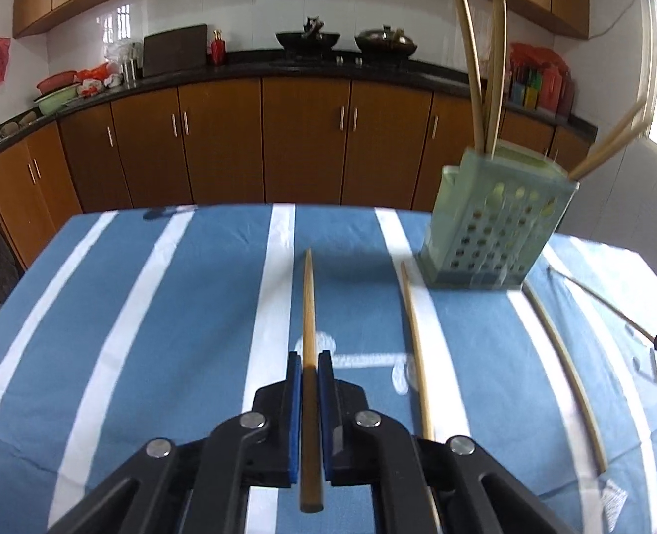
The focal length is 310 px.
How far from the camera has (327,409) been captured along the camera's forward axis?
79 mm

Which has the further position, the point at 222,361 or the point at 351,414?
the point at 222,361

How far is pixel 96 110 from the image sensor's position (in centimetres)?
99.0

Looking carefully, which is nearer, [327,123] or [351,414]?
[351,414]

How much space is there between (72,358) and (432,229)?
0.349 metres

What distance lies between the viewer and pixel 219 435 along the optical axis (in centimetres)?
6.3

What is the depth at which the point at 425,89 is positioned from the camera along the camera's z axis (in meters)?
1.120

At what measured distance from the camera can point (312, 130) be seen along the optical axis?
1.228m

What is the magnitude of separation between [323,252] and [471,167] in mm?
168

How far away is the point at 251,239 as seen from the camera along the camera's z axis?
1.046 ft

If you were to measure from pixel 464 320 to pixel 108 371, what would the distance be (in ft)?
0.999

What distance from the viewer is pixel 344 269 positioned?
294mm

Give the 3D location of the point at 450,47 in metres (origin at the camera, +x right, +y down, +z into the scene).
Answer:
(0.762, -1.349, 1.391)

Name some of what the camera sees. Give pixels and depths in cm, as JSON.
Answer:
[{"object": "striped tablecloth", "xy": [136, 334], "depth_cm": 20.9}, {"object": "chopstick", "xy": [308, 360], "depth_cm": 12.2}]

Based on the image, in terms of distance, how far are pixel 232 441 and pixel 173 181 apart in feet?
4.990

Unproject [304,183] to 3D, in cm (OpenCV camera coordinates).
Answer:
(-11.1, -39.7, 139.6)

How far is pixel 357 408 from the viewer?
8.2cm

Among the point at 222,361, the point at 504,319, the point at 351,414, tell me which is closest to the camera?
the point at 351,414
